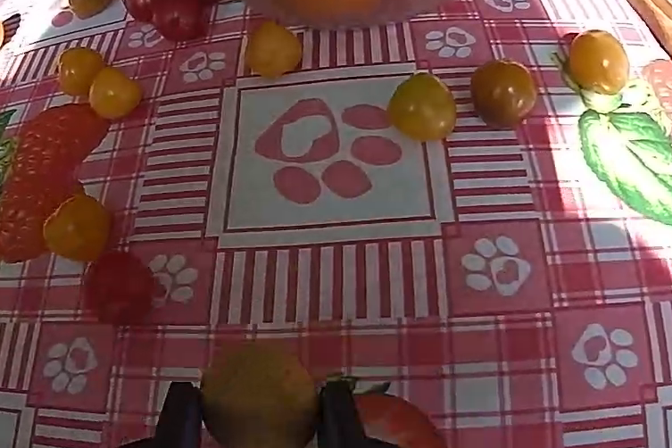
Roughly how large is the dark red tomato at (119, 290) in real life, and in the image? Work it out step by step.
Real size ~ 2.1 cm
Edge pixels: (119, 251), (119, 325)
Size in the image = 325 - 251 = 74 px
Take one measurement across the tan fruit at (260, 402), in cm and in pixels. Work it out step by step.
Real size ~ 2.4 cm
Edge pixels: (203, 402), (317, 402)
Size in the image = 317 - 203 = 114 px
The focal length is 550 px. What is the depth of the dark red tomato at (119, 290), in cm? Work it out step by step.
Distance from the camera = focal length * real size / size in the image = 550 * 2.1 / 74 = 15.6 cm
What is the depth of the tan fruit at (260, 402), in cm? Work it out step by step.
Distance from the camera = focal length * real size / size in the image = 550 * 2.4 / 114 = 11.6 cm
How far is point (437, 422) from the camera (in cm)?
13.0
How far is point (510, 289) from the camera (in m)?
0.140
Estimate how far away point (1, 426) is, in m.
0.158
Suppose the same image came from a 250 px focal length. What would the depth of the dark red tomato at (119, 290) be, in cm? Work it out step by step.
Distance from the camera = focal length * real size / size in the image = 250 * 2.1 / 74 = 7.1 cm
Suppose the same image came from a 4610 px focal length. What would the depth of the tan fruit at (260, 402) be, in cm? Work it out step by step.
Distance from the camera = focal length * real size / size in the image = 4610 * 2.4 / 114 = 97.1 cm
